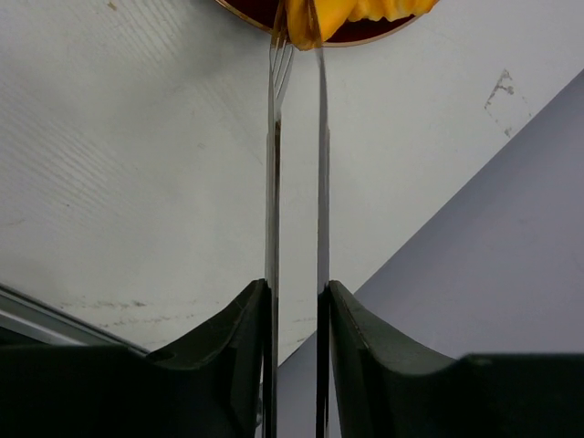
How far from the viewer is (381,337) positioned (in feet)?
0.267

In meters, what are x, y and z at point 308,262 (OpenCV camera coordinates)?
(0.010, 0.038, 0.361)

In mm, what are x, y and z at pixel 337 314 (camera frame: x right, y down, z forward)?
(11, 25, 102)

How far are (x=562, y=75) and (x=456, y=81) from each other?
0.214m

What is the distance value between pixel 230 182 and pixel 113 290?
0.379 feet

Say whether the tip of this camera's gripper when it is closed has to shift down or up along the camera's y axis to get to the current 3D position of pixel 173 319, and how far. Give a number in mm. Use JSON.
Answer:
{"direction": "down", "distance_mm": 63}

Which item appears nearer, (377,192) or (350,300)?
(350,300)

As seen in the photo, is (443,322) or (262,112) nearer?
(262,112)

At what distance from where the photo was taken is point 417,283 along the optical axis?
0.448 meters

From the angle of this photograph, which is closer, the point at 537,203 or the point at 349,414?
the point at 349,414

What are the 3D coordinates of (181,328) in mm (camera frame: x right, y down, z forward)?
(-103, 91, 312)

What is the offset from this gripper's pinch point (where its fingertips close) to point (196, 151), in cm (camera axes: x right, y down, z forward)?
(-6.8, -6.7, 9.3)

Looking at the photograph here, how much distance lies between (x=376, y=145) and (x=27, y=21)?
26.0cm

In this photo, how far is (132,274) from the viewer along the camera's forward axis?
261mm

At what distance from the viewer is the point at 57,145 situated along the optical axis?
197mm

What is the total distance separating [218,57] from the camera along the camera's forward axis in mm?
220

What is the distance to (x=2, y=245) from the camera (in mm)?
206

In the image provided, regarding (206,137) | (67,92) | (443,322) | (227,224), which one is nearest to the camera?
(67,92)

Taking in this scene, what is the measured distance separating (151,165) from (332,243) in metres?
0.196

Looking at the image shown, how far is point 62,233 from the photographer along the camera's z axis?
22.1 cm

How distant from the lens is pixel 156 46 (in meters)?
0.200

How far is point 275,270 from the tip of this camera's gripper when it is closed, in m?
0.191

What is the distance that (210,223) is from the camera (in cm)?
27.6

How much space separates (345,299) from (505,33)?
0.378 metres

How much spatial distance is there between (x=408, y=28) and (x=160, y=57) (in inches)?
7.76

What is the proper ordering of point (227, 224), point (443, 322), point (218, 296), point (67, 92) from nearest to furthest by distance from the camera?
point (67, 92) → point (227, 224) → point (218, 296) → point (443, 322)

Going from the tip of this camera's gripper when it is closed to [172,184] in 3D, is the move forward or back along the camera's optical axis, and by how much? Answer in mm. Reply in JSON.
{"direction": "forward", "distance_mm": 95}
